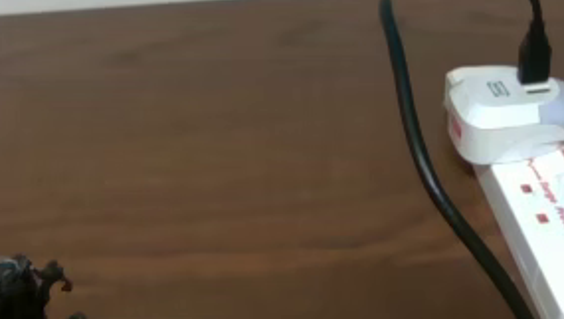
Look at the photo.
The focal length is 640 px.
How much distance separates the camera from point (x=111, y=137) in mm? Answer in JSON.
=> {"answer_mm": 453}
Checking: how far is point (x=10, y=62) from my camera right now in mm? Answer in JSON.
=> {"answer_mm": 560}
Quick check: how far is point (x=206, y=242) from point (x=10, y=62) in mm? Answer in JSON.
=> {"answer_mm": 300}
